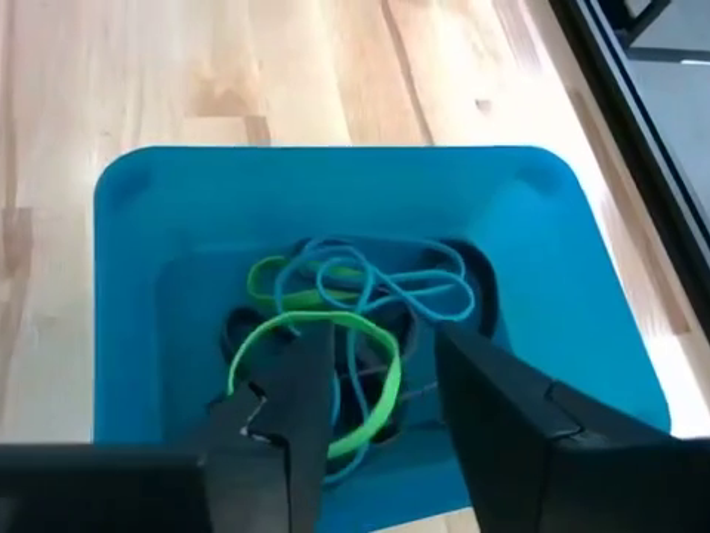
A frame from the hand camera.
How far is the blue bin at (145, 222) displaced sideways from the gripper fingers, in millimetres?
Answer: 88 mm to the left
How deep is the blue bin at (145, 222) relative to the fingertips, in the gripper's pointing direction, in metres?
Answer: 0.080 m
